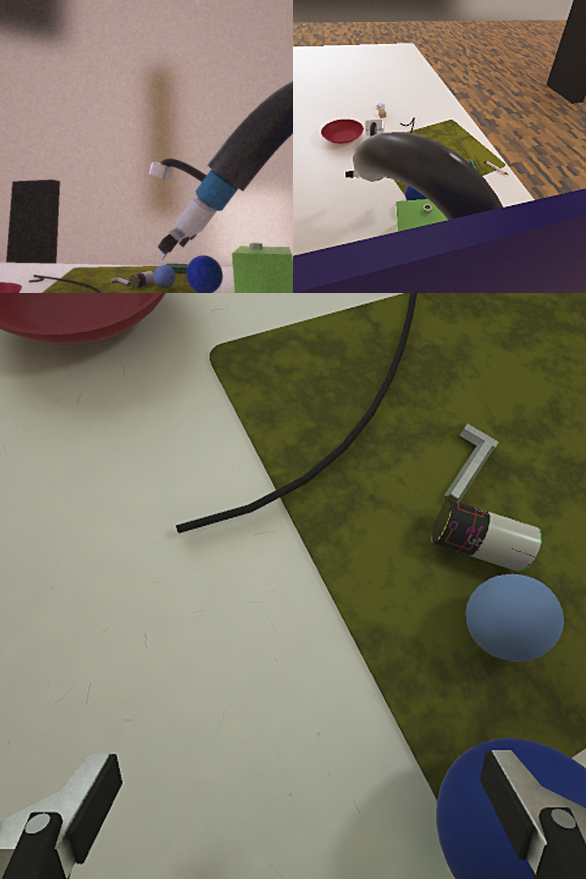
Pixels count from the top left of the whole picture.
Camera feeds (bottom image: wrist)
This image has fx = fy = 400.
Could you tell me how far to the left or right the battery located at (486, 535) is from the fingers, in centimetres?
right 10 centimetres

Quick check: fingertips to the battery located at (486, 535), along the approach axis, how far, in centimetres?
12 centimetres

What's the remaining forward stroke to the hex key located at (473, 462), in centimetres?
17 centimetres

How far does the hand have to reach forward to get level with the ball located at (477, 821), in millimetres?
15 millimetres

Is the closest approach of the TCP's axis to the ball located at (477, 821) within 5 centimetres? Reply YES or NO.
NO

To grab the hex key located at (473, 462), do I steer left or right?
right

